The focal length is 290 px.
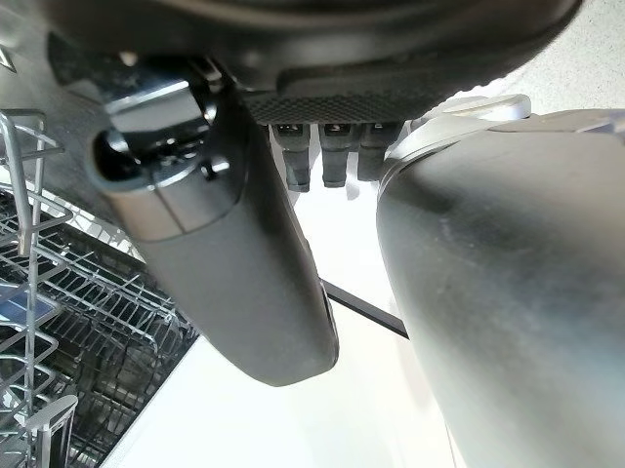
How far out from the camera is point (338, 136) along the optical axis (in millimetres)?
115

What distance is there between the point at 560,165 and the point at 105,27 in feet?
0.299

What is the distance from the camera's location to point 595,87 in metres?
0.531

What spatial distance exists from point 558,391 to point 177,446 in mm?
435

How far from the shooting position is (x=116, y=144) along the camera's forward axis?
0.043 m

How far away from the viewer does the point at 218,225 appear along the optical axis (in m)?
0.048

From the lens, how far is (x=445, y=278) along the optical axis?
70 mm

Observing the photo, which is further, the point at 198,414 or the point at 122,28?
the point at 198,414

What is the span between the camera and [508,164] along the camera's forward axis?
0.256ft

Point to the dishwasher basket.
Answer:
[59,323]

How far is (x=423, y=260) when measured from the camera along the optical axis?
0.079 meters

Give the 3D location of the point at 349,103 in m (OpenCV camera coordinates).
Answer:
(0.008, -0.029, 0.061)

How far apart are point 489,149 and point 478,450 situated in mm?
79

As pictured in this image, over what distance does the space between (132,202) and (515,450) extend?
0.076 meters

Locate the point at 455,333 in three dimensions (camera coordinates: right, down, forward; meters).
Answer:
(0.031, 0.020, 0.065)

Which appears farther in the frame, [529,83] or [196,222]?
[529,83]

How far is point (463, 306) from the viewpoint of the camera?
0.064 m

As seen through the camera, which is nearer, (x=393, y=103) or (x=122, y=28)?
(x=122, y=28)
